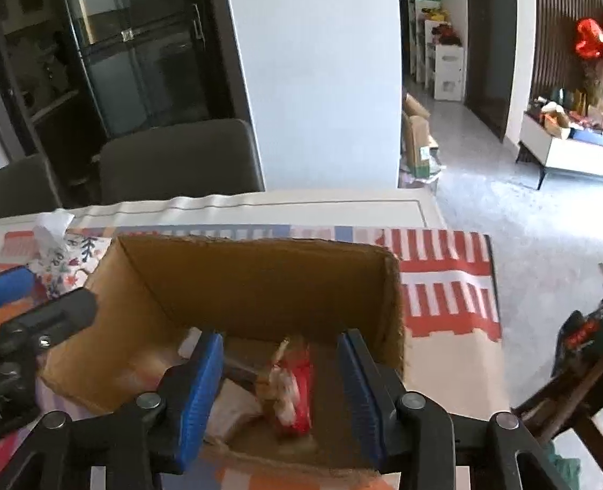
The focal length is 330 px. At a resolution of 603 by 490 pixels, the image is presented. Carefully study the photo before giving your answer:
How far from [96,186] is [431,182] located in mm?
2132

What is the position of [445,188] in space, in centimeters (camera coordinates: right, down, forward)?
(86.3, -33.6, 182.3)

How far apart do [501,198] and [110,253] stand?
2.009 m

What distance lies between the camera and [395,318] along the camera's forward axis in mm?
199

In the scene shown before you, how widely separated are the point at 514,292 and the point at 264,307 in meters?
1.366

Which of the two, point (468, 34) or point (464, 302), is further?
point (468, 34)

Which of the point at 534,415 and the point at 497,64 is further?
the point at 497,64

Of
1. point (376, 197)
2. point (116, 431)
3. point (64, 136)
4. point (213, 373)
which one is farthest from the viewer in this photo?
point (64, 136)

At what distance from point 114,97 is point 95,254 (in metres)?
1.281

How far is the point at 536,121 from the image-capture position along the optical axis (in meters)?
1.604

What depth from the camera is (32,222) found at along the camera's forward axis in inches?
23.95

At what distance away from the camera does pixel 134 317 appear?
284mm

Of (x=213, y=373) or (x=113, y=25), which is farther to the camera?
(x=113, y=25)

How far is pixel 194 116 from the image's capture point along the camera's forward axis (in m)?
1.380

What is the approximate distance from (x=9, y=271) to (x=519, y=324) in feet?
4.878

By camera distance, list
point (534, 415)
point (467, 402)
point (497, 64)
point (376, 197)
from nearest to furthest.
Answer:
point (467, 402), point (534, 415), point (376, 197), point (497, 64)

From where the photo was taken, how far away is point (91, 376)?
0.217 meters

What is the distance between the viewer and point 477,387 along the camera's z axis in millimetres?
280

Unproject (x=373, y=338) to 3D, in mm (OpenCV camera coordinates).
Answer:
(66, 83, 284)

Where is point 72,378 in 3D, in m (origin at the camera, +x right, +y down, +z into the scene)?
(-0.174, 0.103, 0.194)

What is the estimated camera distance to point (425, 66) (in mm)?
3035

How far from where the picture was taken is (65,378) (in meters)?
0.185

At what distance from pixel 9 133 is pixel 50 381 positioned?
6.829 ft
